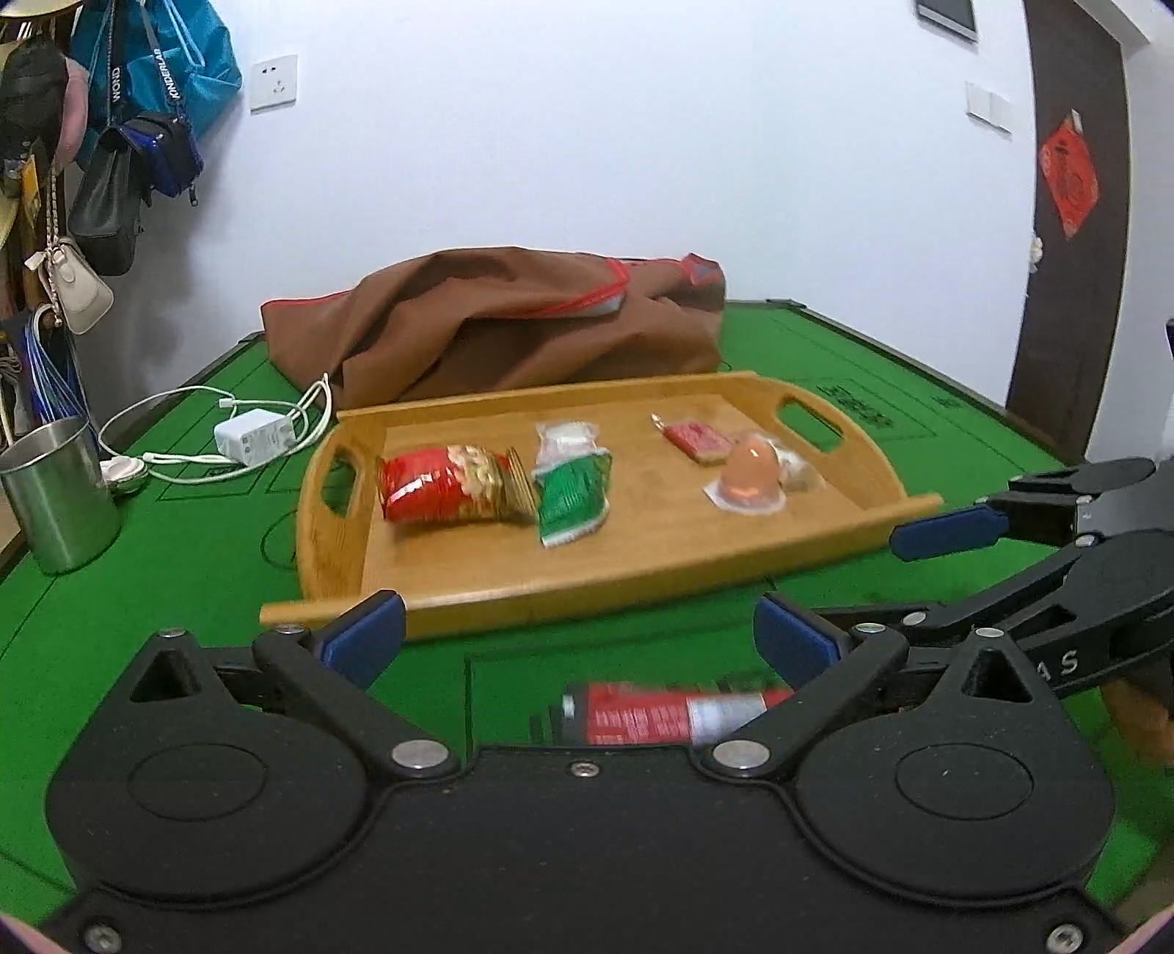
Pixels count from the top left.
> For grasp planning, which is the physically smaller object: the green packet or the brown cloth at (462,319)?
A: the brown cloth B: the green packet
B
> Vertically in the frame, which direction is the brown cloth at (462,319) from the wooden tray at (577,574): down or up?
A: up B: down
A
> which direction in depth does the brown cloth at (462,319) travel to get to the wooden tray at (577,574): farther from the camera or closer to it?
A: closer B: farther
A
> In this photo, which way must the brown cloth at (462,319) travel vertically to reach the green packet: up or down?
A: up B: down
B
